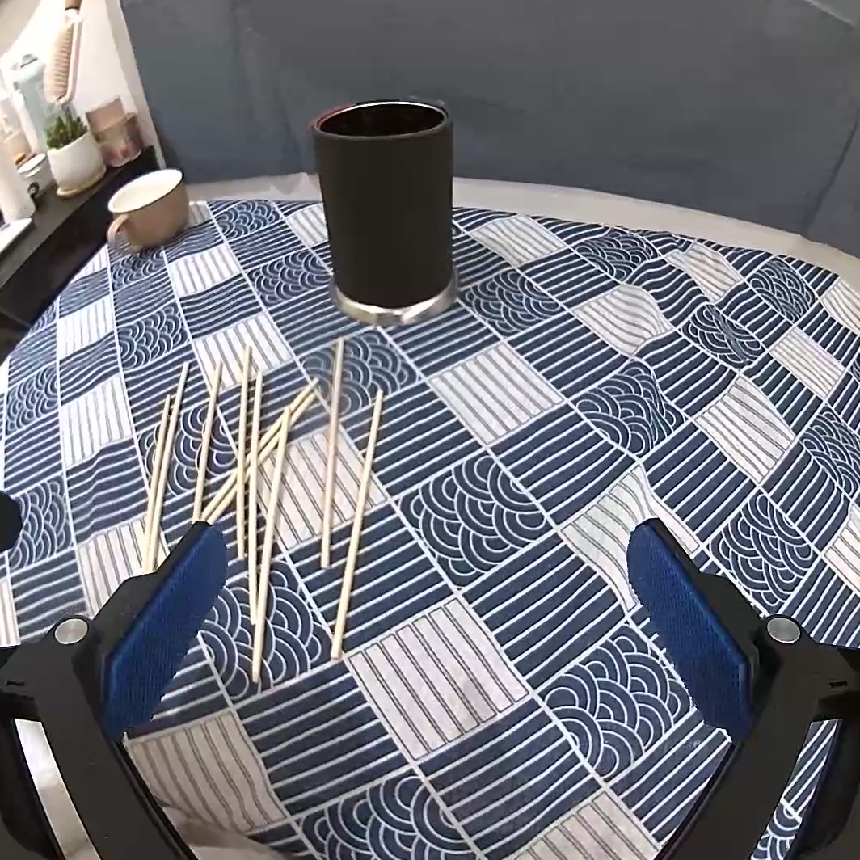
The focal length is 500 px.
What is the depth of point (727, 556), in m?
0.27
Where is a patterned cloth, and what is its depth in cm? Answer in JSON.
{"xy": [504, 726], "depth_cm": 21.7}
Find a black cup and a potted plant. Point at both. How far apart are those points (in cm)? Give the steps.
Black cup: at (383, 157), depth ≈ 31.2 cm
Potted plant: at (73, 149), depth ≈ 49.9 cm
Difference in the image plane ≈ 47.7 cm
Depth difference = 49.9 − 31.2 = 18.7 cm
Distance = √(difference in the image plane² + depth difference²) = √(47.7² + 18.7²) = 51.2 cm
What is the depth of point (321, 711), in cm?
22.5
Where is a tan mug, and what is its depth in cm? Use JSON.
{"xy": [149, 208], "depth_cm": 48.5}
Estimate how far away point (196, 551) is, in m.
0.10
